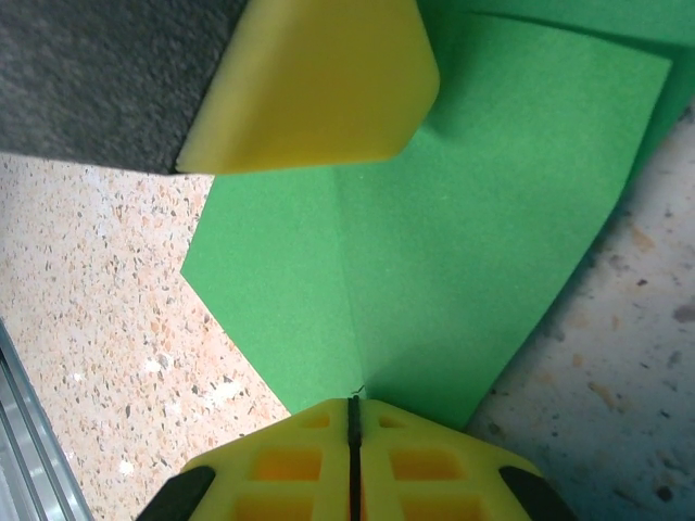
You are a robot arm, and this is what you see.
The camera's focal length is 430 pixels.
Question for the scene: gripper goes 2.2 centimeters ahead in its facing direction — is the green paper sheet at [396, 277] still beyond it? no
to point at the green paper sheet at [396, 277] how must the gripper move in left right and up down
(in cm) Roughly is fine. right: 1 centimeter and up: 3 centimeters
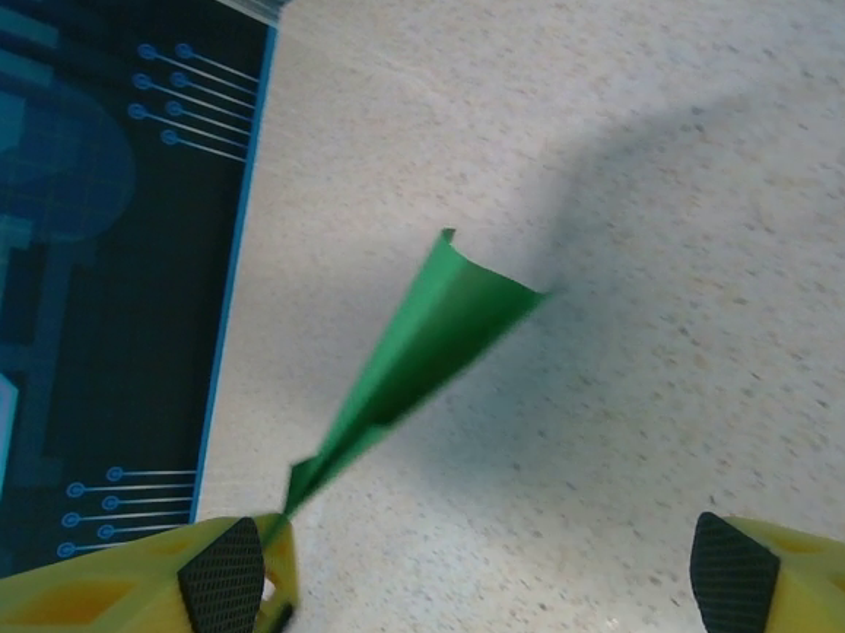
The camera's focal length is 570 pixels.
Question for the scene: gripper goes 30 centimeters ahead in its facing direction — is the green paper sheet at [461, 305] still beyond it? no
